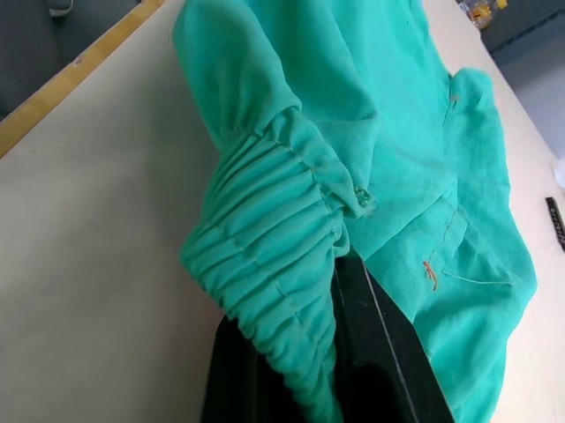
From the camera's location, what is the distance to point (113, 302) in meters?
0.099

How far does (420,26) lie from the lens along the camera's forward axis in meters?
0.284

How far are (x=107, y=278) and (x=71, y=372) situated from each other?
26 mm

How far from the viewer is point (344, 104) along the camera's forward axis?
10.2 cm

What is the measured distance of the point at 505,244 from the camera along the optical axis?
0.243 meters

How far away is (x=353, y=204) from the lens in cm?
7.5

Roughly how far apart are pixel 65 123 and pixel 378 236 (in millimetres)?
111

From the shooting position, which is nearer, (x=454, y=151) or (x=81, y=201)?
(x=81, y=201)

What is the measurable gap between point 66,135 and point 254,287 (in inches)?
3.68

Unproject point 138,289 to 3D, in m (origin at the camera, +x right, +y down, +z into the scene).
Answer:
(-0.044, 0.024, 0.103)

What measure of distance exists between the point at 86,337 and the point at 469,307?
6.30 inches

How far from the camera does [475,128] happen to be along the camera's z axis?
29.5 centimetres

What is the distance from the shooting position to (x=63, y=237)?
0.098 meters

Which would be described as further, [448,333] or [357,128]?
[448,333]

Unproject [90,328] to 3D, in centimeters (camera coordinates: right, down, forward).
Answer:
(-5.3, 3.3, 9.3)

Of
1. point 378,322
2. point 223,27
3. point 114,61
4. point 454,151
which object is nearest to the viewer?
point 378,322

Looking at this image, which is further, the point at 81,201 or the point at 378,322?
the point at 81,201

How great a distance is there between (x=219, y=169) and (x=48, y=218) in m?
0.062

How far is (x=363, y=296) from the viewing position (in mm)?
64

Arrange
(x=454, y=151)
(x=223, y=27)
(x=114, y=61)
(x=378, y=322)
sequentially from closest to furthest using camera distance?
(x=378, y=322) < (x=223, y=27) < (x=114, y=61) < (x=454, y=151)

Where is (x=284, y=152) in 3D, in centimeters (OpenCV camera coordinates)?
(0.0, -1.1, 6.7)

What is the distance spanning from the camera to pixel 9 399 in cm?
7.9
